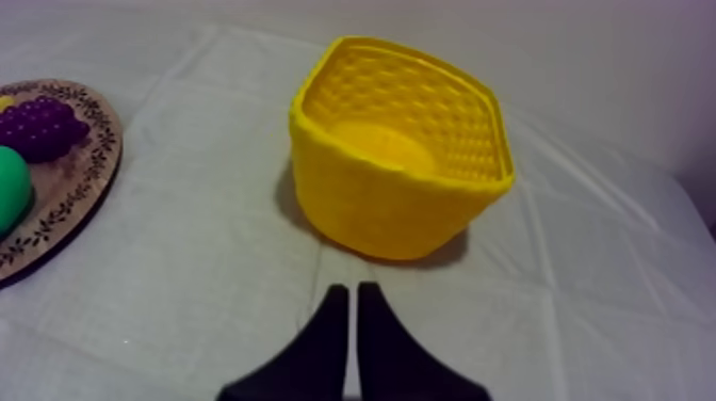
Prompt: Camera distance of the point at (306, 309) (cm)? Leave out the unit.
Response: 29.4

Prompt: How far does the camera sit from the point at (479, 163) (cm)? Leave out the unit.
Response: 38.1

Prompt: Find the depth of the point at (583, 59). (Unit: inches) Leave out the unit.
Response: 23.2

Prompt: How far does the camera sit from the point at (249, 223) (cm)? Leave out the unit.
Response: 33.5

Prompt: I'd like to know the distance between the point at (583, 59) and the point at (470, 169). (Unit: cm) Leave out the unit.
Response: 38.2

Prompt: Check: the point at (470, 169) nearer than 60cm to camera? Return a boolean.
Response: true

